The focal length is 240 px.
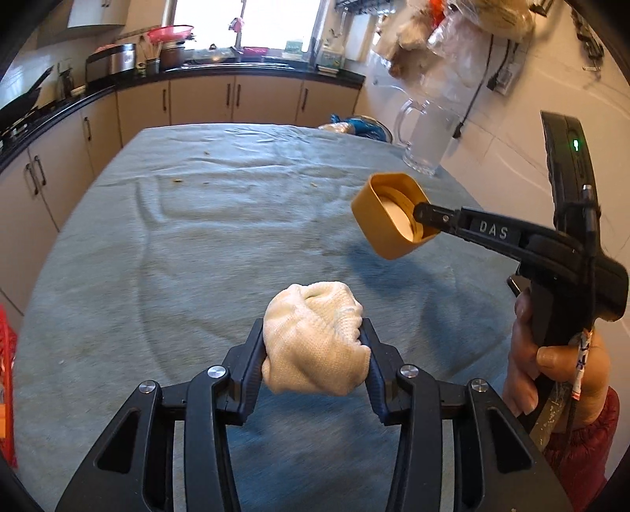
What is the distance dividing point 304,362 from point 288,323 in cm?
1.8

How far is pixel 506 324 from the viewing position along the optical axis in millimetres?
215

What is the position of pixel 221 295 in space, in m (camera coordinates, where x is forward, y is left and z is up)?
(0.172, 0.069, -0.025)

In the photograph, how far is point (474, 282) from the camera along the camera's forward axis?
25.0 cm

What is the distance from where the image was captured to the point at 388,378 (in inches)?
3.01

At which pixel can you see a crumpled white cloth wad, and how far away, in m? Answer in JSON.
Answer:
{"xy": [315, 339], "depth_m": 0.091}

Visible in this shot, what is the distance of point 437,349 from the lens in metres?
0.178

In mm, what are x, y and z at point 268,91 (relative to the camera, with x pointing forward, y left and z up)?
(1061, 245, 928)

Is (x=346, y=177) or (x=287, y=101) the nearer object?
(x=346, y=177)

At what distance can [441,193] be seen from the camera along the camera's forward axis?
40.1 centimetres

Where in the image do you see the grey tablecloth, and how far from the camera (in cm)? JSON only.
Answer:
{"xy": [197, 244], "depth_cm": 19.8}

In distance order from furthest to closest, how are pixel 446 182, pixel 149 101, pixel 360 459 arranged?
pixel 149 101
pixel 446 182
pixel 360 459

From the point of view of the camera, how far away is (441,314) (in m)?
0.206

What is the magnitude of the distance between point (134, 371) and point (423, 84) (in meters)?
1.082

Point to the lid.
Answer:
(390, 217)

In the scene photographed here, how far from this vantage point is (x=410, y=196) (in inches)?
8.05

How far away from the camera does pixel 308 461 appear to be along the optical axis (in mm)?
107

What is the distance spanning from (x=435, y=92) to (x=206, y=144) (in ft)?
2.600

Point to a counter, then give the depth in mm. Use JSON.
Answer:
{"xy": [230, 70], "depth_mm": 920}

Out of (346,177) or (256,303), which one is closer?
(256,303)

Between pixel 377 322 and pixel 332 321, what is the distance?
0.090m
